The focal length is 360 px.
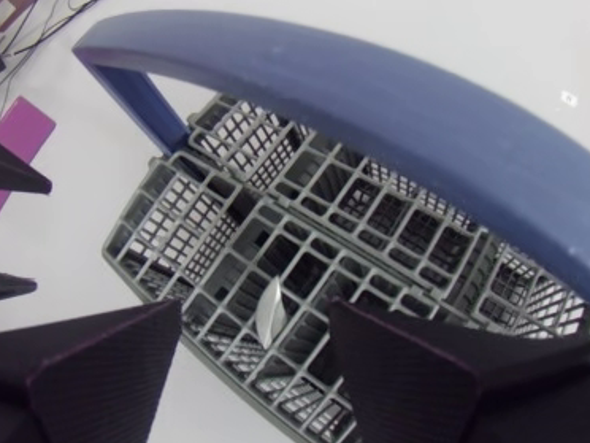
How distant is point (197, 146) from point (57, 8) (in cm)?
95.9

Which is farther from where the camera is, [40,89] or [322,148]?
[40,89]

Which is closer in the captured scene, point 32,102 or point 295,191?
point 295,191

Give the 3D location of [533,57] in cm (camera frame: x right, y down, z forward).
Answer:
(25.4, -16.6, 28.7)

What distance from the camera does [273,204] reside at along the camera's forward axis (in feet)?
0.52

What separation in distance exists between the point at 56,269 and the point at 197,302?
0.927 ft

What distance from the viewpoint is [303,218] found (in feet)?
0.51

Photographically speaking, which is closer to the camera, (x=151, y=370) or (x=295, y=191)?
(x=151, y=370)

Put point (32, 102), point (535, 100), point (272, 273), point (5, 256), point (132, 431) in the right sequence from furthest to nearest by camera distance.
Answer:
point (32, 102) → point (5, 256) → point (535, 100) → point (272, 273) → point (132, 431)

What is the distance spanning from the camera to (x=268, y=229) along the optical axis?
16.0cm

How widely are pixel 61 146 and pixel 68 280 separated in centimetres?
20.9

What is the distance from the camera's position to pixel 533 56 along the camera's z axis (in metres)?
0.29

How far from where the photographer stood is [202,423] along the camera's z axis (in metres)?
0.24

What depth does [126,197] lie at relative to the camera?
1.127ft

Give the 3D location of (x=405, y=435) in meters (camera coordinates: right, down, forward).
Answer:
(0.026, 0.049, 0.070)

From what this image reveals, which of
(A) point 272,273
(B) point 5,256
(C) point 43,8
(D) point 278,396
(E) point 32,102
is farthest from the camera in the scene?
(C) point 43,8

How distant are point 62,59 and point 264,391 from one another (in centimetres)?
70.2

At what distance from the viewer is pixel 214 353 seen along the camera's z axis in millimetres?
141

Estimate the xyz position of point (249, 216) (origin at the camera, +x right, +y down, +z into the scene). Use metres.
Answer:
(-0.020, -0.002, 0.159)

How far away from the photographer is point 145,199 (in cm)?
17.5

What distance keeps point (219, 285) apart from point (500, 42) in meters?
0.36

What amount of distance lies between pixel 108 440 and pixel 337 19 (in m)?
0.43

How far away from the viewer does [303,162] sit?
0.16 m
